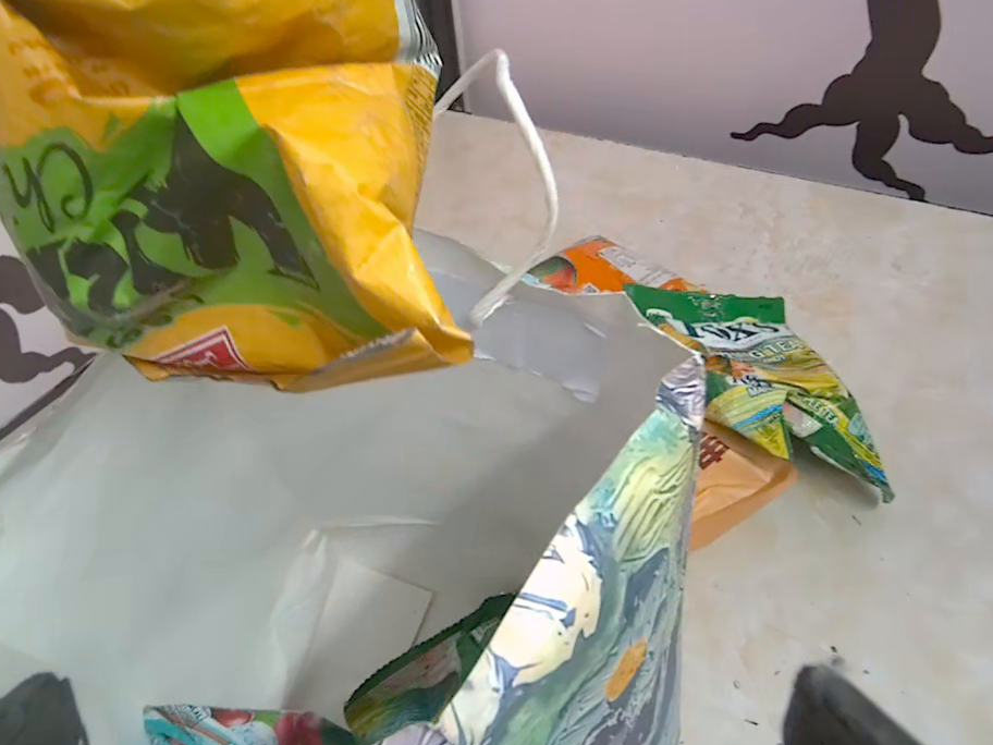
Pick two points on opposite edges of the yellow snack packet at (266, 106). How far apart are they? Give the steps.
Physical span ≈ 9.5 cm
Opposite edges: (5, 221), (428, 36)
Span in the image = sqrt((428 - 5)^2 + (221 - 36)^2) = 462 px
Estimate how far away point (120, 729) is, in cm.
29.1
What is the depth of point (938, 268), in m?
0.565
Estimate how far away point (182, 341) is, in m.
0.158
